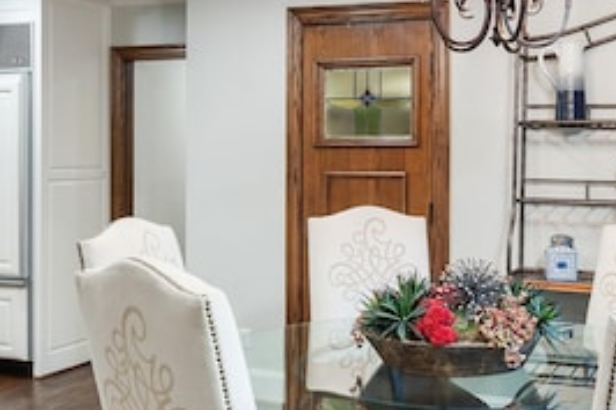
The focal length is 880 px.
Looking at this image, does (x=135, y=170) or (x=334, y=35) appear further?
(x=135, y=170)

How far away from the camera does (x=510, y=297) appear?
7.65 ft

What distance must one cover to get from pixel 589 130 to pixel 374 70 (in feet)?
3.92

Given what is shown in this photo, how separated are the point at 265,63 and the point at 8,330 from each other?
233cm

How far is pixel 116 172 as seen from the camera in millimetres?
6089

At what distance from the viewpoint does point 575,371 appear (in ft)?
8.21

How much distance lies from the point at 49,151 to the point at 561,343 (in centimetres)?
368

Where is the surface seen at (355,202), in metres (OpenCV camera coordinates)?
(0.26, -0.01, 4.67)

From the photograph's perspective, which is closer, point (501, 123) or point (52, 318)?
point (501, 123)

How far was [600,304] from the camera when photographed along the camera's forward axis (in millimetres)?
3295

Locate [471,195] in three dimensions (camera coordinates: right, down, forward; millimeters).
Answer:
(815, -47, 4333)

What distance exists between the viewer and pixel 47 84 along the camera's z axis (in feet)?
18.2

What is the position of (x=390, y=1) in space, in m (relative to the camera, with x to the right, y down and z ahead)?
(0.42, -1.05, 4.48)

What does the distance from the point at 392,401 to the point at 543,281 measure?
1911 mm

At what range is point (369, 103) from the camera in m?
4.63

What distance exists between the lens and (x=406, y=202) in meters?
4.53

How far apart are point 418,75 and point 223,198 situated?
130 centimetres

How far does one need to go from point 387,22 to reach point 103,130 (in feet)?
7.62

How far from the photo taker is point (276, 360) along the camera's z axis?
279cm

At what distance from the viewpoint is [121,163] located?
6.09 metres

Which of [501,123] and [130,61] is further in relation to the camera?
[130,61]
